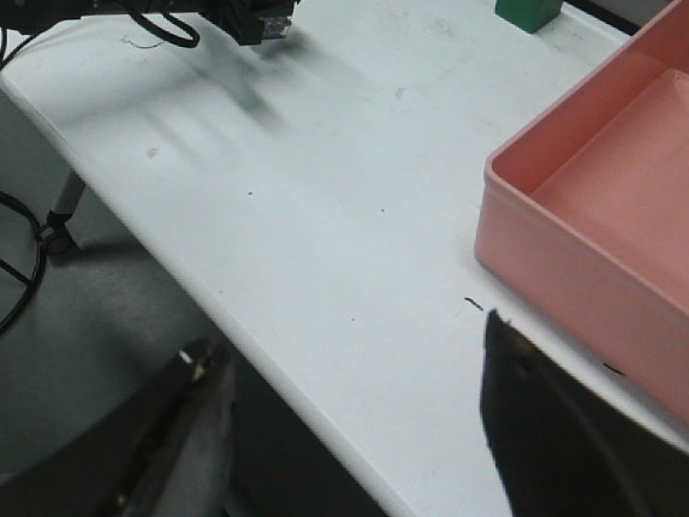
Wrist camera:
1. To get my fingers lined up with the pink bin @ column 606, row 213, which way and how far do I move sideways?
19.7 centimeters to the right
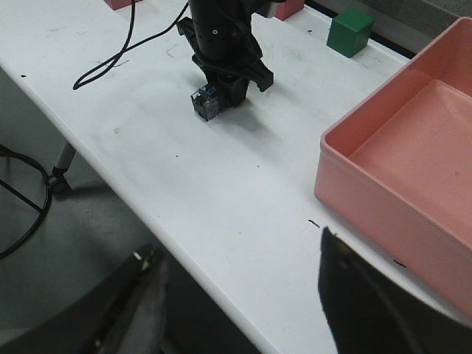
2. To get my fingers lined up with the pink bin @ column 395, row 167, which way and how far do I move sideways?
19.8 centimeters to the right
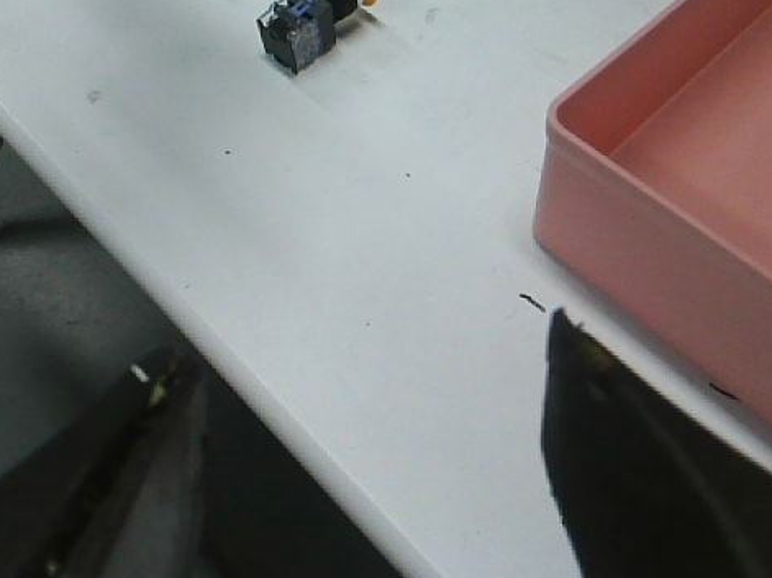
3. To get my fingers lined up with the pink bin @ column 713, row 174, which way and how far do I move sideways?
19.8 centimeters to the right
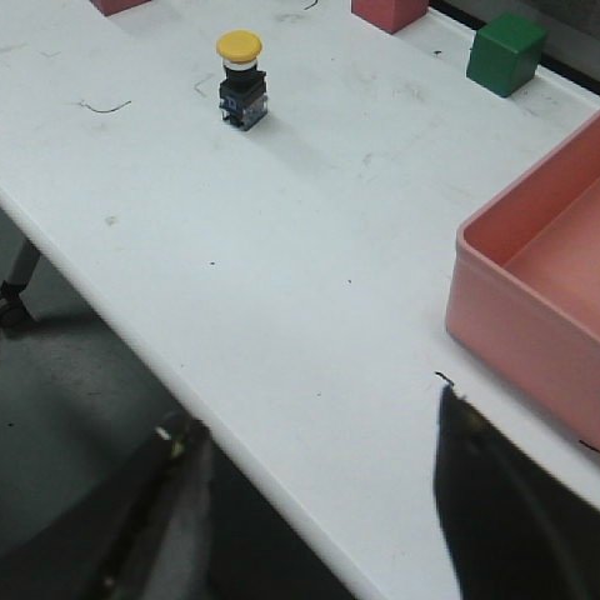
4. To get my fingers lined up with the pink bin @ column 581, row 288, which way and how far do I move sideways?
19.7 centimeters to the right
